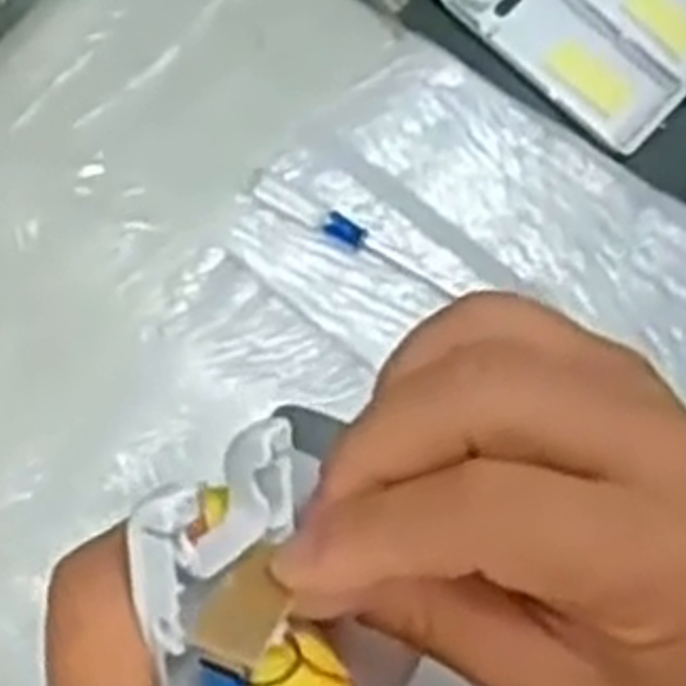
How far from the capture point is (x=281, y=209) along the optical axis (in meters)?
0.570

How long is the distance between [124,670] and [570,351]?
4.51 inches

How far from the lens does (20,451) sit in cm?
55.7

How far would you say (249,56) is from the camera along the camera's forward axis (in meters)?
0.579

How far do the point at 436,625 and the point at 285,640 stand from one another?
33 mm

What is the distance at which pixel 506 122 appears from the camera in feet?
1.918

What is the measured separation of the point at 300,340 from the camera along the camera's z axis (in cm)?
56.3

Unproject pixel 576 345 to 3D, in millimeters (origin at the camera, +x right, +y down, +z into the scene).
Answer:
(50, 0, 321)

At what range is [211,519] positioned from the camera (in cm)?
29.9

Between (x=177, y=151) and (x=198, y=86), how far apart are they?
2.8 centimetres

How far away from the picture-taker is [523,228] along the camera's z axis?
580 millimetres

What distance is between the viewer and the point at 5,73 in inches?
22.41

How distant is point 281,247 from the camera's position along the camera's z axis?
567mm

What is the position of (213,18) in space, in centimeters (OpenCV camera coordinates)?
(-5.2, -13.0, 58.2)

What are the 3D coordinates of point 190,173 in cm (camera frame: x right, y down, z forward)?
(-5.9, -6.6, 56.8)

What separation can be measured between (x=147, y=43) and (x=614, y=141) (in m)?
0.191

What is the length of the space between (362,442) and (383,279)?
28.2 cm
